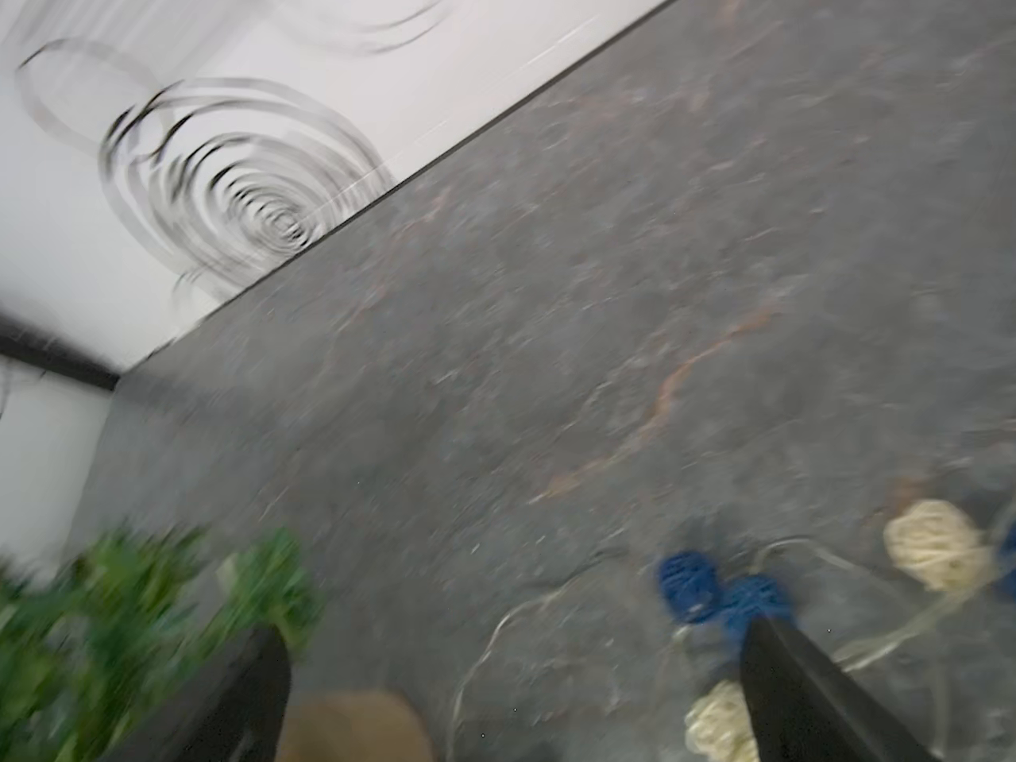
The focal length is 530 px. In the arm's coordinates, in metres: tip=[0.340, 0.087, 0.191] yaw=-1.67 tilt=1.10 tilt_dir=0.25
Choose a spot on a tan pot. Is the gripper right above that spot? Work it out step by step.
Tan pot: at (357, 755)
Spot straight below the gripper: (759, 665)
Error right in the image: about -0.188 m
Error up in the image: about -0.037 m
Image right, in the arm's axes = (cos(yaw), sin(yaw)) = (cos(-1.67), sin(-1.67)) = (-0.099, -0.995)
Image up, in the arm's axes = (-sin(yaw), cos(yaw)) = (0.995, -0.099)
Move = error right * image right + error up * image up = -0.188 * (-0.099, -0.995) + (-0.037) * (0.995, -0.099) = (-0.018, 0.191) m
Target = tip + move = (0.340, 0.087) + (-0.018, 0.191) = (0.322, 0.278) m
Distance to move = sqrt((-0.018)^2 + 0.191^2) = 0.192 m
Lined up (within 0.02 m)? 0.192 >= 0.02, so no
